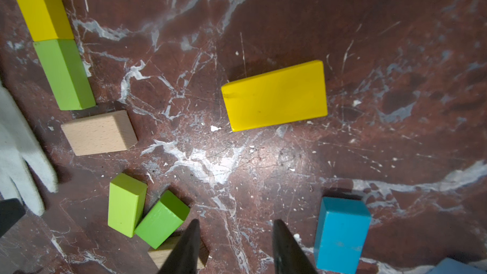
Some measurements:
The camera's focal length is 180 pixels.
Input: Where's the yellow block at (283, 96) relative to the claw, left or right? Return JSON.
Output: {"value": "right"}
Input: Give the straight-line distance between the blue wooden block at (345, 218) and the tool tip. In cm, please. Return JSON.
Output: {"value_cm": 8.7}
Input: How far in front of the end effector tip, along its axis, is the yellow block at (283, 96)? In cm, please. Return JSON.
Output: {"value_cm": 4.2}
